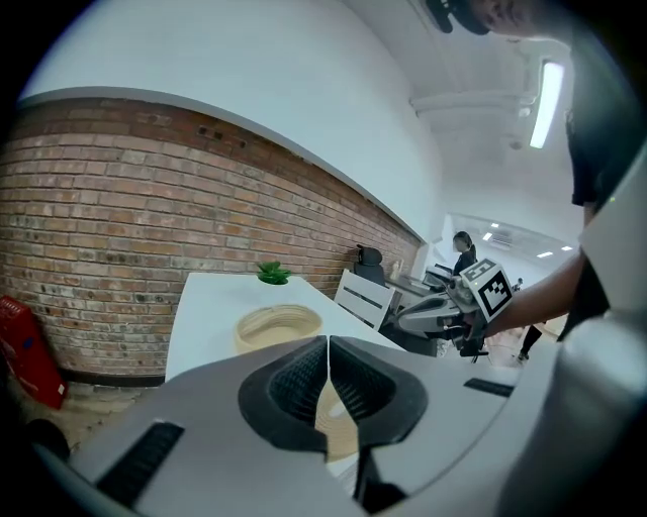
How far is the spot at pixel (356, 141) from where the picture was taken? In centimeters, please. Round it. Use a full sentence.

Along the camera's viewing axis, the spot at pixel (356, 141) is 84 cm out.

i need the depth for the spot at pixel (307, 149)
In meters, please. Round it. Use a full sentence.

In camera coordinates, the spot at pixel (307, 149) has a depth of 0.66 m.

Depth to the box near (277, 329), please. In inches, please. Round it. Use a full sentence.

The box near (277, 329) is at a depth of 15 in.

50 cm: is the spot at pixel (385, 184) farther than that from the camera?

yep

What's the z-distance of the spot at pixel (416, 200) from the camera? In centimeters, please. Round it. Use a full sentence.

The spot at pixel (416, 200) has a depth from the camera of 170 cm.

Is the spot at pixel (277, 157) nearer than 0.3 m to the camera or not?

nope

